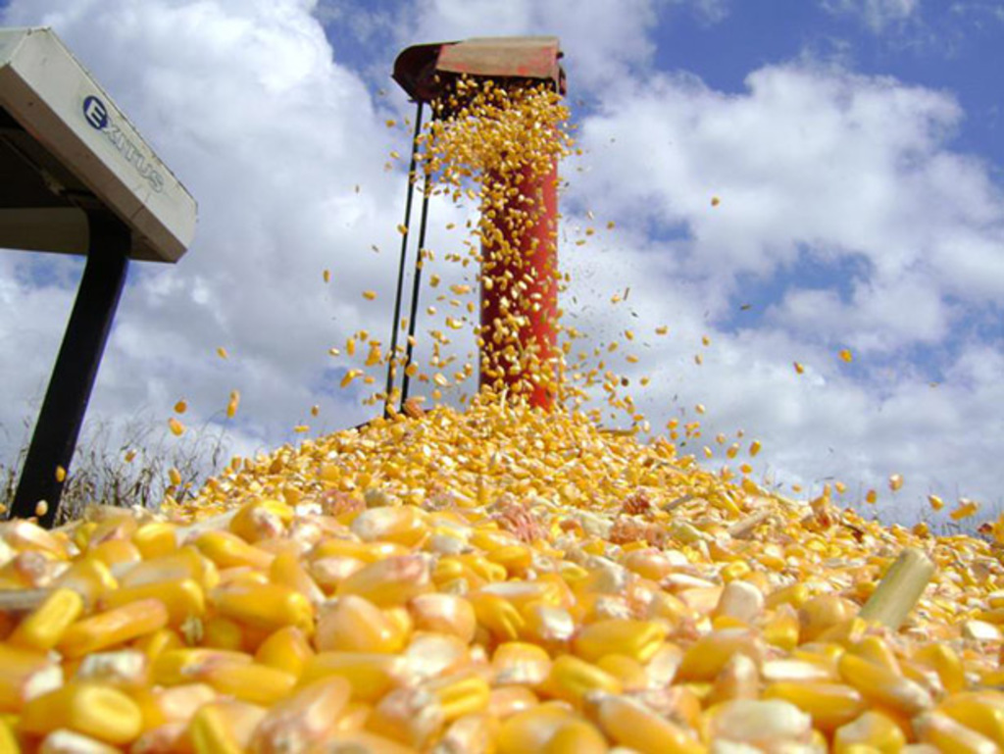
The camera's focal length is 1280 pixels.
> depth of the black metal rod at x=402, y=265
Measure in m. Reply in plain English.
Estimated at 2.19 m.
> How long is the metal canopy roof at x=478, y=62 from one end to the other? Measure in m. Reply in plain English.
It's 0.31 m long.
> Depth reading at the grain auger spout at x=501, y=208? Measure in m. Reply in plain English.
Roughly 2.30 m.
